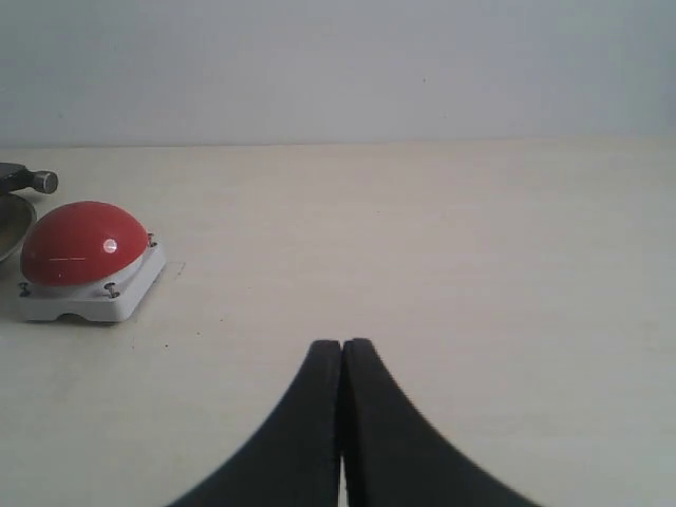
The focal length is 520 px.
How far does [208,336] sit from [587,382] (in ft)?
0.87

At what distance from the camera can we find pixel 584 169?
0.61m

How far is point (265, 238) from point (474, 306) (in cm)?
20.9

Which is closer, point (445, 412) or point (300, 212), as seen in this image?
point (445, 412)

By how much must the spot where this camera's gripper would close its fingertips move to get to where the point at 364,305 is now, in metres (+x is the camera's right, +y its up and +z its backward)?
(0.021, -0.024, -0.297)

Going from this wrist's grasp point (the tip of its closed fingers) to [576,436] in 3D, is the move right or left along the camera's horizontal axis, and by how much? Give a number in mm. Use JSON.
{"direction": "right", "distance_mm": 139}

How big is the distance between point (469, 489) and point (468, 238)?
449 millimetres

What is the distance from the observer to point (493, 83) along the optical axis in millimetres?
666

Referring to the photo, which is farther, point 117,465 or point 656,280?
point 656,280

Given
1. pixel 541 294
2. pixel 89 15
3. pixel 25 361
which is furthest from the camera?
pixel 89 15

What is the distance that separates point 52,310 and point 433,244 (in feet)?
1.06

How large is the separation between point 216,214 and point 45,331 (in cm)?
19.9

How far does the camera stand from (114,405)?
0.34 meters

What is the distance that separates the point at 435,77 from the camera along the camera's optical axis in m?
0.67

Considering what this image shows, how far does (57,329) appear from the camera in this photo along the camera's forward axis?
0.40 meters

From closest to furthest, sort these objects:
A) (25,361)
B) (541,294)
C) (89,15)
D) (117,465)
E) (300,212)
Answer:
1. (117,465)
2. (25,361)
3. (541,294)
4. (300,212)
5. (89,15)

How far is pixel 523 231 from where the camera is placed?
50.3 centimetres

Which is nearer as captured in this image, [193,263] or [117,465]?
[117,465]

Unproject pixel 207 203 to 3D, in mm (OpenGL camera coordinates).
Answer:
(-141, 34, -567)

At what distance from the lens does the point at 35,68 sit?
669 mm

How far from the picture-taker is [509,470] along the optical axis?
0.29 m

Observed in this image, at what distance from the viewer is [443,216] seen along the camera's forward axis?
536 millimetres

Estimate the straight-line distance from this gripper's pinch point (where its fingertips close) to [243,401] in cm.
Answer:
23.8

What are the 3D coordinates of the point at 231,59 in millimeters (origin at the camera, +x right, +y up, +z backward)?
(-132, 220, -659)

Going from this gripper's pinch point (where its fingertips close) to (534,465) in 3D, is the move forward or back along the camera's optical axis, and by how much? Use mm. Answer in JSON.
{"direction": "forward", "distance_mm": 174}

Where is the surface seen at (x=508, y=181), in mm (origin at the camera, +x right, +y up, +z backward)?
(196, 61, -596)

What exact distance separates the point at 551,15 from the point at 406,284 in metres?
0.40
